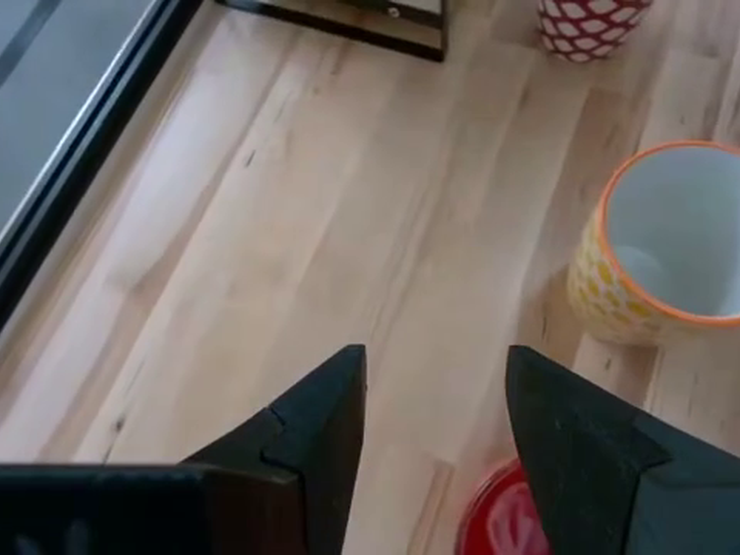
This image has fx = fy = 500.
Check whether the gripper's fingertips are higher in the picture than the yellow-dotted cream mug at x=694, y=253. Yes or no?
no

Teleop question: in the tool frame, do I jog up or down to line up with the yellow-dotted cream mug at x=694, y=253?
down

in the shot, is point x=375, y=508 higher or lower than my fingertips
lower

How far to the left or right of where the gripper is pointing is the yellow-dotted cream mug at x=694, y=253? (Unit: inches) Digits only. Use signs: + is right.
6.0

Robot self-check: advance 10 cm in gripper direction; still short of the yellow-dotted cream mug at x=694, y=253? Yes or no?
yes

